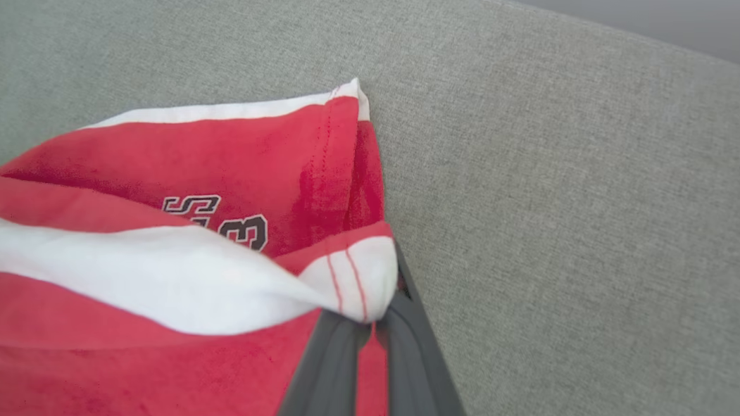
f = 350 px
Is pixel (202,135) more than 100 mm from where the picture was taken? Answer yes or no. yes
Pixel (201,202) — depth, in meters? Looks like 0.177 m.
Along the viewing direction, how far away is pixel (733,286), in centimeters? Maybe 14.1 cm.
